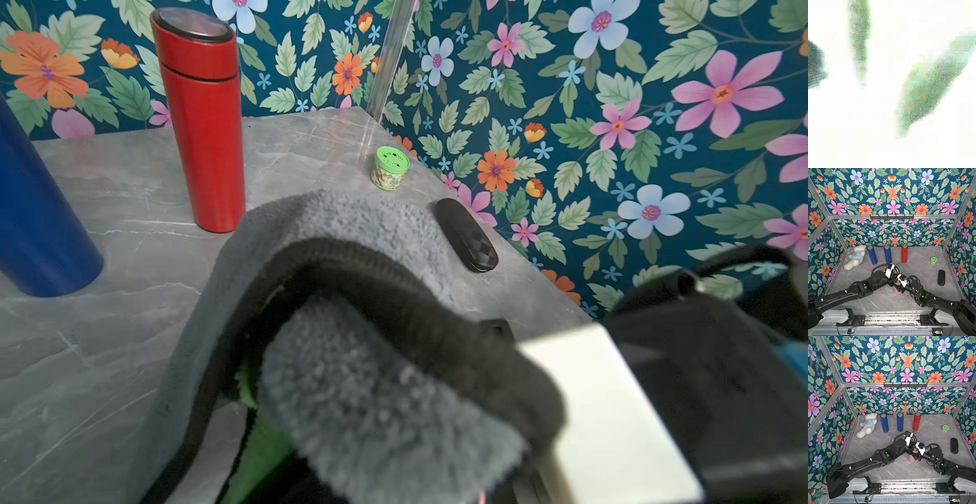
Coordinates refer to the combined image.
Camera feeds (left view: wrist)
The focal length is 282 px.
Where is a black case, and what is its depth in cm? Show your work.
Position in the image: (467, 234)
Edge pixels: (441, 199), (489, 270)
Apparent span = sqrt((489 - 441)^2 + (270 - 199)^2) = 86 px
True span ≈ 15.7 cm
Depth = focal length * true span / apparent span = 282 * 15.7 / 86 = 51.5 cm
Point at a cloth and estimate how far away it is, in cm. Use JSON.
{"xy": [350, 226], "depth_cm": 6.7}
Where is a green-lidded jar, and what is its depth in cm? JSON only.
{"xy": [391, 168], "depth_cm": 50.1}
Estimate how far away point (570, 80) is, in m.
0.47
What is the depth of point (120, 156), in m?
0.38
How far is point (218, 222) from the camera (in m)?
0.34
